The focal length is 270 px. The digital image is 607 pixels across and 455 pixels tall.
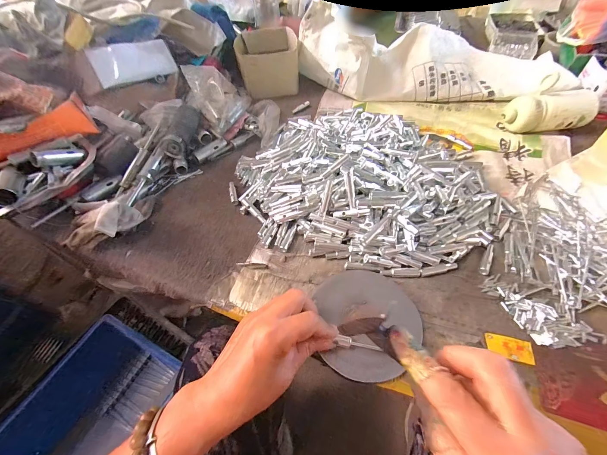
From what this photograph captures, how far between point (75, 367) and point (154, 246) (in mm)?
349

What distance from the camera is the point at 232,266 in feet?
1.25

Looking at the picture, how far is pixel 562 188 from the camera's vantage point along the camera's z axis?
0.44 m

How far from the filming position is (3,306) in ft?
2.27

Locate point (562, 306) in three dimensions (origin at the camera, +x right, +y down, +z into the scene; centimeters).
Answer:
(31.0, 9.5, 32.3)

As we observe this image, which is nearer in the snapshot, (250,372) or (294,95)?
(250,372)

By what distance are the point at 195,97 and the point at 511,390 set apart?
0.63 m

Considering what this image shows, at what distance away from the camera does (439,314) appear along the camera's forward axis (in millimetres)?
325

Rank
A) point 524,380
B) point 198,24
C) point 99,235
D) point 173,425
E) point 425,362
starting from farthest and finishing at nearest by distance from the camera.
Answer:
point 198,24 > point 99,235 > point 524,380 > point 173,425 > point 425,362

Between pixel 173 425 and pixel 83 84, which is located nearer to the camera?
pixel 173 425

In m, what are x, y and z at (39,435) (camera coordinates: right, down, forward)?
(-0.481, 0.380, 0.492)

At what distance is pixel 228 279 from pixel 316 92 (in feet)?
1.79

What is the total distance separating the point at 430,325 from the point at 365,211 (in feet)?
0.52

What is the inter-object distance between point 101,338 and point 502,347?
692 mm

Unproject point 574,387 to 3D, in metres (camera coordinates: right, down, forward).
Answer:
(0.268, 0.158, 0.267)

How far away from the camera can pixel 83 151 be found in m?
0.47

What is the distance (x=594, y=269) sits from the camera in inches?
13.79

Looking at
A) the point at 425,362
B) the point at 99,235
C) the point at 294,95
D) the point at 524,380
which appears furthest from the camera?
the point at 294,95

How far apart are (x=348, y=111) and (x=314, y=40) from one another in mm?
186

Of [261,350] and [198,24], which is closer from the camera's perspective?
[261,350]

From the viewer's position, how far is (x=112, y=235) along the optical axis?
15.65 inches

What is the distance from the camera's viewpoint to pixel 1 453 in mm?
459

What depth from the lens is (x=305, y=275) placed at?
36.3 centimetres
